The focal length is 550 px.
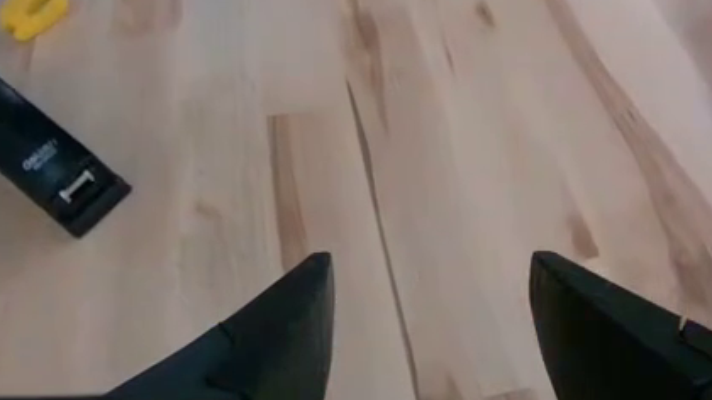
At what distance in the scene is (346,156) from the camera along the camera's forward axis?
0.265m

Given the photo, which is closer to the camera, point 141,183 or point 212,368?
point 212,368

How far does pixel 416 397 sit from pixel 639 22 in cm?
23.0

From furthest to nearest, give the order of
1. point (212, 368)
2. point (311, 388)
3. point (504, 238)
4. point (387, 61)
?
point (387, 61) > point (504, 238) > point (311, 388) > point (212, 368)

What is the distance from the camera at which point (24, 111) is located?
0.246 meters

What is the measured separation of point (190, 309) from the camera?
0.234 m

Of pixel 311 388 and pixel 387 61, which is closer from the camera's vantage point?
pixel 311 388

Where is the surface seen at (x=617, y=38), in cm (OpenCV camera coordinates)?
(14.0, -8.6, 28.4)

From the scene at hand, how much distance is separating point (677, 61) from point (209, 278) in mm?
252

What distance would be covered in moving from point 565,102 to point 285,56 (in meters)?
0.150

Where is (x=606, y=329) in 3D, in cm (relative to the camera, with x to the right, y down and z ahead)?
(3.5, 1.8, 7.6)

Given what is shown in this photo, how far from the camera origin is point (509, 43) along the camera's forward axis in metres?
0.291

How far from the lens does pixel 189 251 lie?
249 mm

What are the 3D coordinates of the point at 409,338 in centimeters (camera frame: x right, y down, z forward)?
(2.1, 5.4, 21.6)

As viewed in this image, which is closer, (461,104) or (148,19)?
(461,104)

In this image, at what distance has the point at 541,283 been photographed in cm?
9.9

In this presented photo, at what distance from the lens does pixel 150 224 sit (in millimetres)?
258

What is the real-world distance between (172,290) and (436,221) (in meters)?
0.116

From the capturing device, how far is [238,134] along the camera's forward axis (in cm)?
28.0

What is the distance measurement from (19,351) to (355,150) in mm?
164

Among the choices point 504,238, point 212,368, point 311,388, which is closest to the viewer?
point 212,368

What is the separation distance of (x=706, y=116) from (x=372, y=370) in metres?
0.196

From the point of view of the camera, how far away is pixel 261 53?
1.013ft
